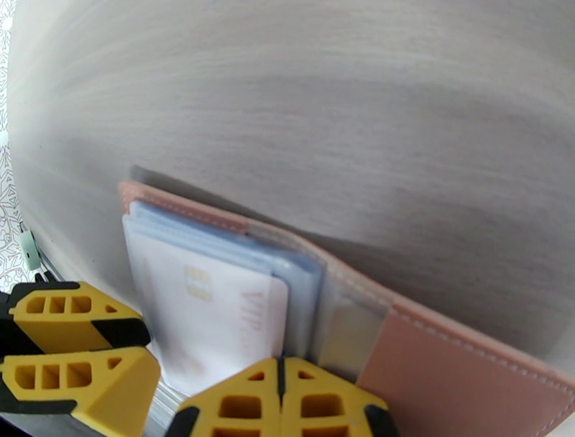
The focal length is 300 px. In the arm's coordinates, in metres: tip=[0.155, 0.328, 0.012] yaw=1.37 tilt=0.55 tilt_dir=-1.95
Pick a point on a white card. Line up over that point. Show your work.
White card: at (214, 313)
Where the gripper would land: (300, 363)
Offset right in the picture ≈ -0.023 m
Offset up in the picture ≈ 0.021 m
Picture right, in the arm's axes = (cos(yaw), sin(yaw)) = (cos(1.37), sin(1.37)) = (0.199, 0.980)
Picture up, in the arm's axes = (-sin(yaw), cos(yaw)) = (-0.980, 0.199)
Move = offset right × picture right + offset up × picture up = -0.023 × (0.199, 0.980) + 0.021 × (-0.980, 0.199) = (-0.025, -0.018) m
New position = tip + move = (0.155, 0.328) + (-0.025, -0.018) = (0.130, 0.310) m
Length of the move = √((-0.025)² + (-0.018)²) = 0.031 m
Lined up to begin with (within 0.02 m)? 0.031 ≥ 0.02, so no
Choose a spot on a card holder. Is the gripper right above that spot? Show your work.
Card holder: at (448, 379)
Where the gripper would land: (300, 363)
Offset right in the picture ≈ 0.045 m
Offset up in the picture ≈ 0.024 m (as if seen from straight overhead; perspective puts the point's pixel below the landing spot)
Picture right, in the arm's axes = (cos(yaw), sin(yaw)) = (cos(1.37), sin(1.37)) = (0.199, 0.980)
Picture up, in the arm's axes = (-sin(yaw), cos(yaw)) = (-0.980, 0.199)
Move = offset right × picture right + offset up × picture up = 0.045 × (0.199, 0.980) + 0.024 × (-0.980, 0.199) = (-0.015, 0.049) m
New position = tip + move = (0.155, 0.328) + (-0.015, 0.049) = (0.140, 0.377) m
Length of the move = √((-0.015)² + 0.049²) = 0.051 m
Lined up (within 0.02 m)? 0.051 ≥ 0.02, so no
